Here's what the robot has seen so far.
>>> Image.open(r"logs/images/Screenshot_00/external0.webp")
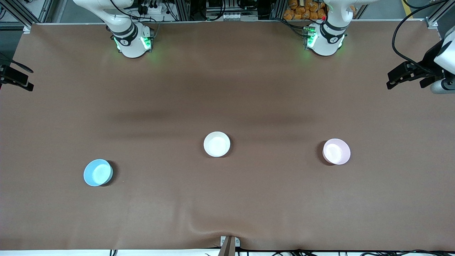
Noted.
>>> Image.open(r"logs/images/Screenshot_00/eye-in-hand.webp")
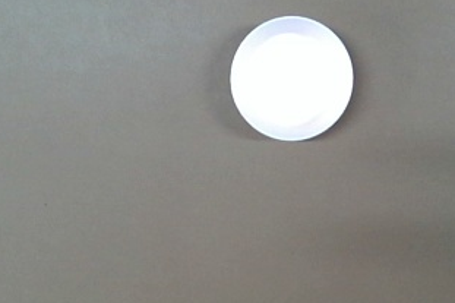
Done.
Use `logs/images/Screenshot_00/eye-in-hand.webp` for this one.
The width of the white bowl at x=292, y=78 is 124 mm.
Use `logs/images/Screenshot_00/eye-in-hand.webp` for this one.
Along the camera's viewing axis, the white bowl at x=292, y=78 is 593 mm out.
